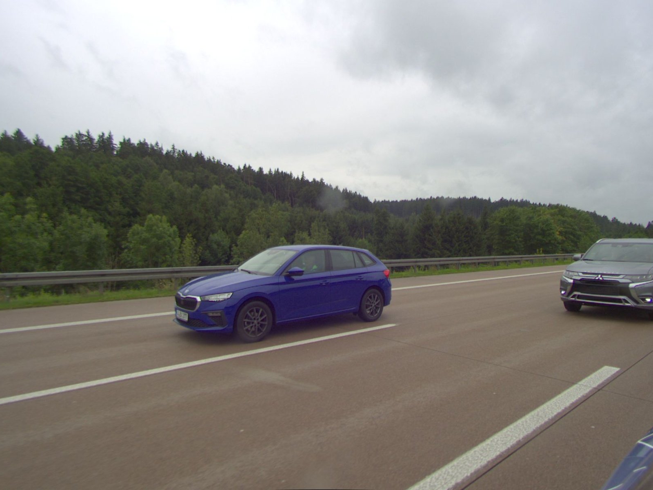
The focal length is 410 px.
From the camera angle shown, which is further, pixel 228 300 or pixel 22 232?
pixel 22 232

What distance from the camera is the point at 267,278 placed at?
670cm

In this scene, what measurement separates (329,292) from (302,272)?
2.10 feet

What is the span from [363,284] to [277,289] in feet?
6.31

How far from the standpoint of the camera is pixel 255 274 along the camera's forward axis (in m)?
6.95

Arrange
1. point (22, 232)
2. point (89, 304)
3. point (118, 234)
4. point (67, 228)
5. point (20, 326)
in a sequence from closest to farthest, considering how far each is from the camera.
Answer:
point (20, 326) < point (89, 304) < point (22, 232) < point (67, 228) < point (118, 234)

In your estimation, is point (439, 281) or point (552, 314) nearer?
point (552, 314)

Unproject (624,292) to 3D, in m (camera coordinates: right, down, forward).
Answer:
(5.87, 0.89, 8.02)

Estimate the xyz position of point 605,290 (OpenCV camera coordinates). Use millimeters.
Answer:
(5744, 895, 8391)

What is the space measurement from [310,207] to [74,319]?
209 ft

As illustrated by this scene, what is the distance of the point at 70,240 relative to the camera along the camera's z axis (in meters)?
32.2

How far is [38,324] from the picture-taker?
24.0 feet

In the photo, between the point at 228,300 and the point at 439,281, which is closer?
the point at 228,300

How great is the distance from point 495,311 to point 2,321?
32.3ft

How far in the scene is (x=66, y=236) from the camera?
32.5 m

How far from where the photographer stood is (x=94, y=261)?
106ft

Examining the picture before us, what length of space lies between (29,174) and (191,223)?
52.6 m

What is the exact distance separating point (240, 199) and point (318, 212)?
15.7 metres

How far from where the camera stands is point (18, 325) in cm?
720

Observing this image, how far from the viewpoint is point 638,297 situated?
792 centimetres

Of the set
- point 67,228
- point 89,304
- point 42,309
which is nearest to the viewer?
point 42,309

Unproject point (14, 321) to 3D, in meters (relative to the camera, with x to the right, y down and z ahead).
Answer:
(-5.73, 1.35, 7.43)

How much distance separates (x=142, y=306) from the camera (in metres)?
9.36
